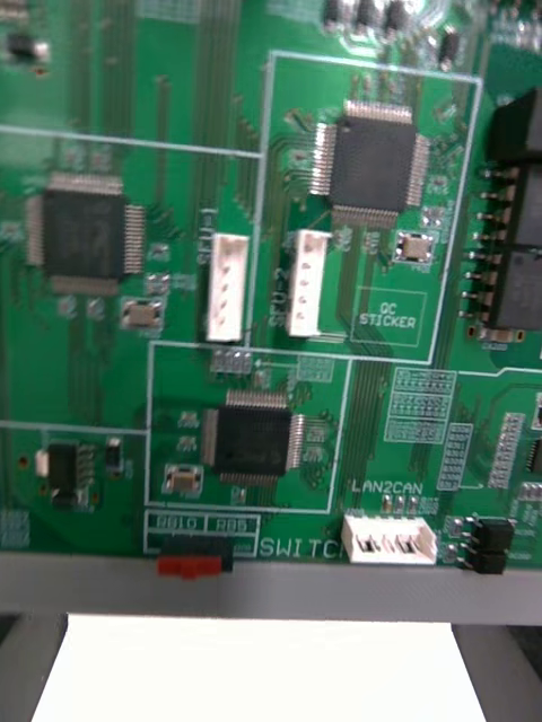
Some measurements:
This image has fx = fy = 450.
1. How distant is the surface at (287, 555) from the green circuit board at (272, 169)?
Approximately 2.1 inches
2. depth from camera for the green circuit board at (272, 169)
Approximately 2.1 inches
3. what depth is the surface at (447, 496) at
Approximately 2.6 inches
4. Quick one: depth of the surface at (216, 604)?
Approximately 2.7 inches
